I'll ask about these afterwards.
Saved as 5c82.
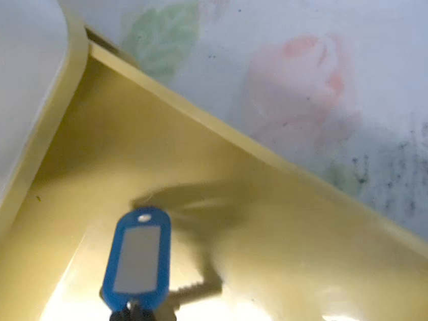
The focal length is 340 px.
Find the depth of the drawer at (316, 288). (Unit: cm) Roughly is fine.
Approximately 15 cm
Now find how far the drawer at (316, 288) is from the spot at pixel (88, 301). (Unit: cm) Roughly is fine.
Approximately 10 cm
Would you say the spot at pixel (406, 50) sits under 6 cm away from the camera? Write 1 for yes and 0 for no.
0
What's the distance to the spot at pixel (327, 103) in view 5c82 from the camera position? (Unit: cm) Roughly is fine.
Approximately 15 cm
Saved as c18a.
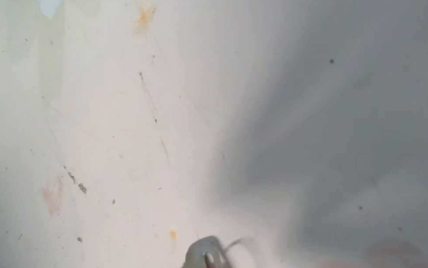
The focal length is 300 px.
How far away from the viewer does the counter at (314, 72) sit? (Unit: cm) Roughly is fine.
Approximately 11 cm
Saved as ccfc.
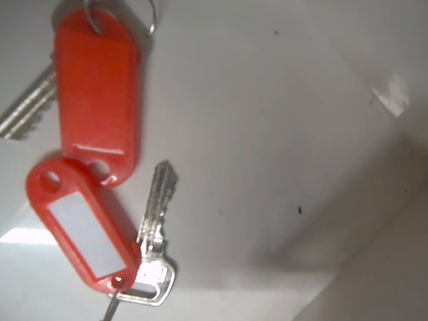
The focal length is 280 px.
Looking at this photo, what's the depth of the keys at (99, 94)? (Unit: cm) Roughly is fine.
Approximately 10 cm
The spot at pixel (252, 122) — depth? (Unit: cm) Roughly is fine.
Approximately 12 cm
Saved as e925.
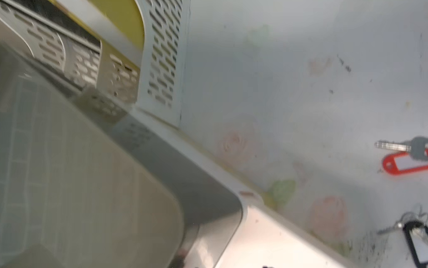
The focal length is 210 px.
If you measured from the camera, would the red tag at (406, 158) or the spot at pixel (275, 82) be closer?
The red tag at (406, 158)
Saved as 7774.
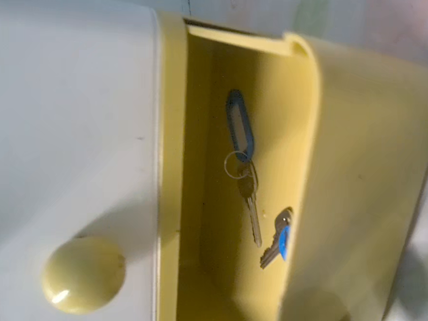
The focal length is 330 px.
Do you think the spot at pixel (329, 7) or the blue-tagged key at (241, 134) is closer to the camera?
The spot at pixel (329, 7)
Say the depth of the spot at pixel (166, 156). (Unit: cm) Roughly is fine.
Approximately 16 cm
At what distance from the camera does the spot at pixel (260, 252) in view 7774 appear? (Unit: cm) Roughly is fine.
Approximately 22 cm
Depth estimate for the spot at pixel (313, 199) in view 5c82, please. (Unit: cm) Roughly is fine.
Approximately 15 cm
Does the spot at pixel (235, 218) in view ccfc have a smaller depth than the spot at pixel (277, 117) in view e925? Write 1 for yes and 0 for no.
1
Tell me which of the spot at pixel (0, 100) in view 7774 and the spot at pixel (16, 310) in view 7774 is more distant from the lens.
The spot at pixel (16, 310) in view 7774
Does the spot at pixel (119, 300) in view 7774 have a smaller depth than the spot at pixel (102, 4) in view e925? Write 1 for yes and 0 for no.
1
